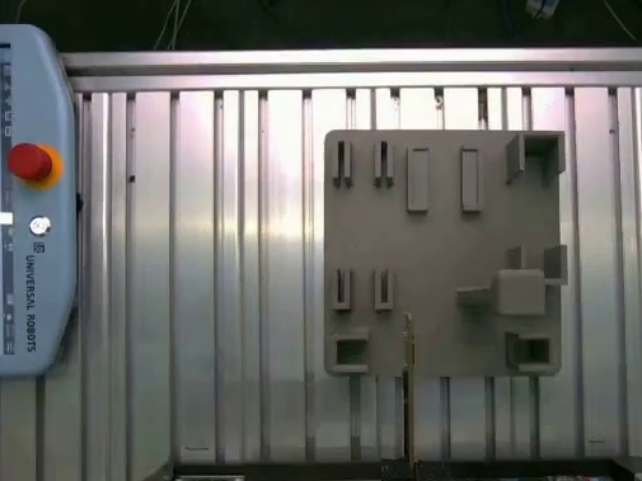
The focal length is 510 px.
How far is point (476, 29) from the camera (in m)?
1.306
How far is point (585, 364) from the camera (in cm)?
44.7
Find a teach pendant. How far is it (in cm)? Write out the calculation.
Pixel: (18, 207)
Edges: (26, 26), (26, 376)
Size in the image = 376 - 26 = 350 px
Real size ≈ 29.4 cm
Depth = focal length · real size / size in the image = 510 · 29.4 / 350 = 42.8 cm
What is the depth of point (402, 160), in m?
0.443
